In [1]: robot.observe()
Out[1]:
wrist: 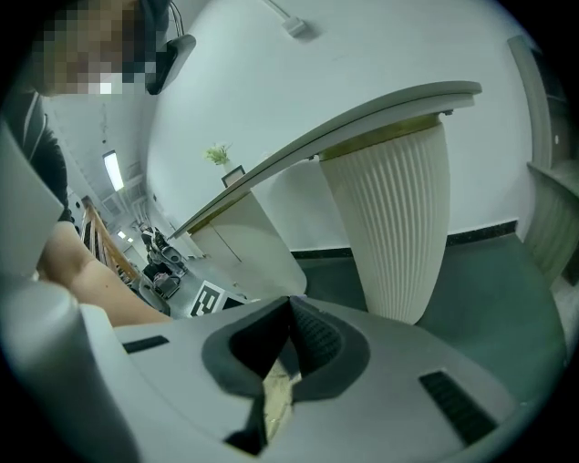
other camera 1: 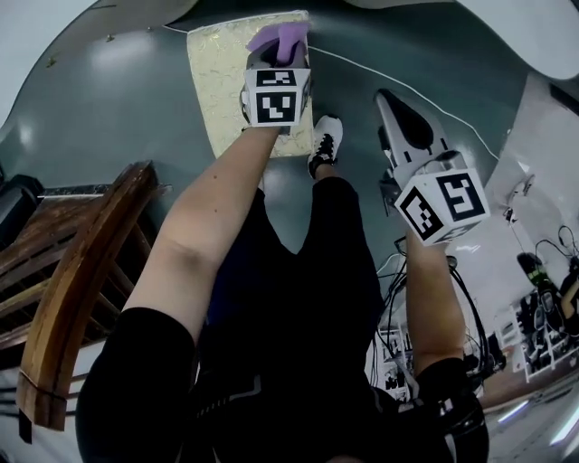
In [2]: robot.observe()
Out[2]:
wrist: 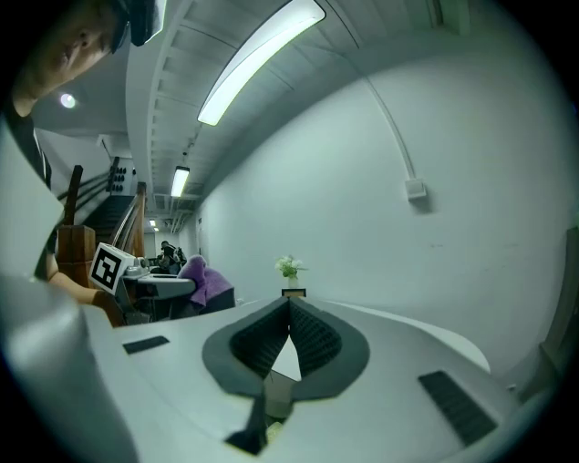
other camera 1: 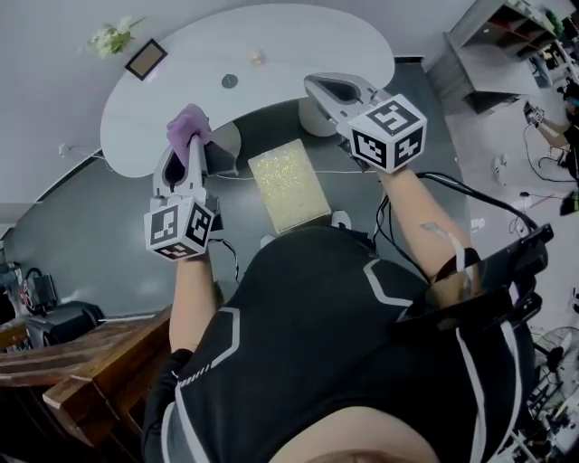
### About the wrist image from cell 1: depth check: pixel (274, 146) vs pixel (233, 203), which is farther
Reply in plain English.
That's pixel (274, 146).

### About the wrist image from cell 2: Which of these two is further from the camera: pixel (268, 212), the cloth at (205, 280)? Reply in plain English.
I'd go with pixel (268, 212).

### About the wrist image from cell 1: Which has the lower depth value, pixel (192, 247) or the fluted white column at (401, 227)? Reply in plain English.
The fluted white column at (401, 227), it seems.

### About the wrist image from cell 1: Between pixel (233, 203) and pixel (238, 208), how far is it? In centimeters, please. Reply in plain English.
About 3.0 cm apart.

